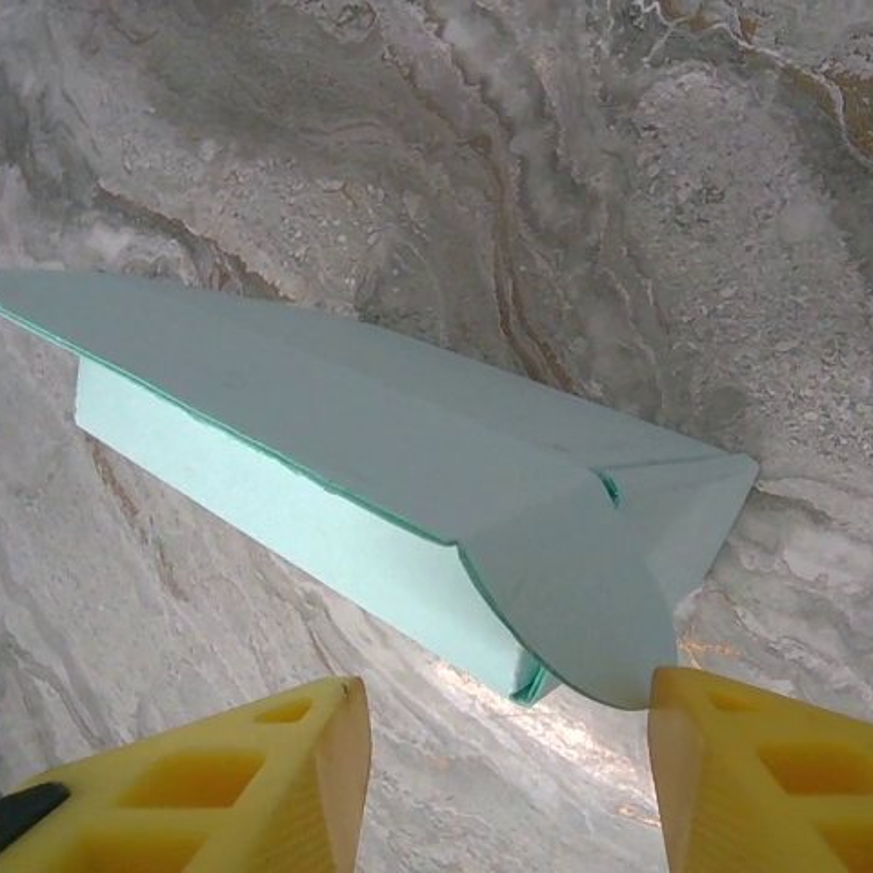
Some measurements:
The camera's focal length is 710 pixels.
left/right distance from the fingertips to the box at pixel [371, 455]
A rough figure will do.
Just about 2 cm left.
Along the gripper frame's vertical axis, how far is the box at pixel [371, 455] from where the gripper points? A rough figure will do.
Go 3 cm up.
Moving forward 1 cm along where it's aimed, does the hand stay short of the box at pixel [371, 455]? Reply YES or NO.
YES
